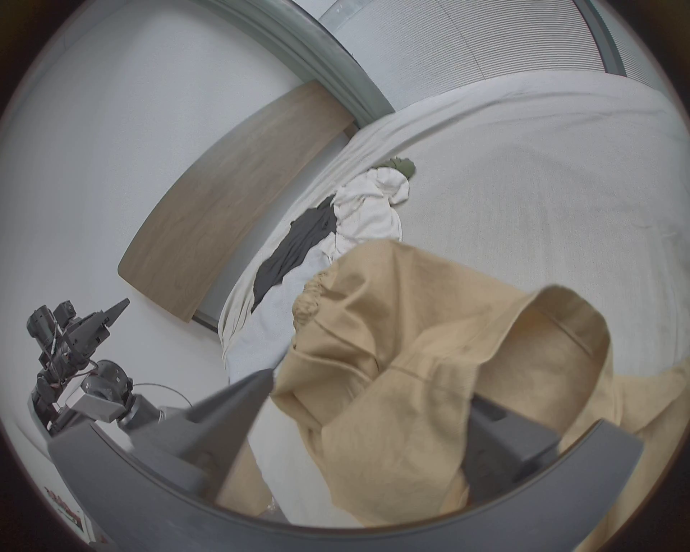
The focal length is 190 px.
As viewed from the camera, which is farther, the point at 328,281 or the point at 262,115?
the point at 262,115

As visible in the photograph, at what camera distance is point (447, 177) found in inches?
10.74

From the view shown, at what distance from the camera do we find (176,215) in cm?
57.9

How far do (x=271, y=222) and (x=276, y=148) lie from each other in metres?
0.382

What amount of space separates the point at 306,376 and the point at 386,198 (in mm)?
298

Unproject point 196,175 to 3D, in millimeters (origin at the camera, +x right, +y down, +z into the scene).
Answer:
(-631, -430, 600)

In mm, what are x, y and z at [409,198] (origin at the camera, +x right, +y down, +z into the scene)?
(118, -139, 310)

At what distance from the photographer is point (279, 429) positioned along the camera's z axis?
206 mm

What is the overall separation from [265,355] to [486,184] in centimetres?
44.1

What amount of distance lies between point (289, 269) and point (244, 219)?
0.535 m

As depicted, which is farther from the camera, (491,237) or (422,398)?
(491,237)

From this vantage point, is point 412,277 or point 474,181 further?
point 474,181

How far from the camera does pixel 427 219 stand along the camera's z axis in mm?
256

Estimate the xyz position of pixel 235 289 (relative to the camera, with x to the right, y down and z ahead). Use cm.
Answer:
(-41.6, 4.9, 64.8)

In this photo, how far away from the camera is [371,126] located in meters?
0.936

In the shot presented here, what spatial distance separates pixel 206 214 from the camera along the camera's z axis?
2.133 ft

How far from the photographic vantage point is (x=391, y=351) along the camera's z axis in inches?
4.97

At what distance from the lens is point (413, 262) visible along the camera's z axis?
0.180m

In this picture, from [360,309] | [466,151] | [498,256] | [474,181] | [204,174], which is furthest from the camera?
[204,174]

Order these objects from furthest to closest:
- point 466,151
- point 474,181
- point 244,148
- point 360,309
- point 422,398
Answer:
point 244,148 → point 466,151 → point 474,181 → point 360,309 → point 422,398

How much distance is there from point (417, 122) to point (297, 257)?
62.4 cm

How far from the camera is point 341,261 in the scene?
18.8 cm

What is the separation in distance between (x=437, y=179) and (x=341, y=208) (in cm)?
18.7
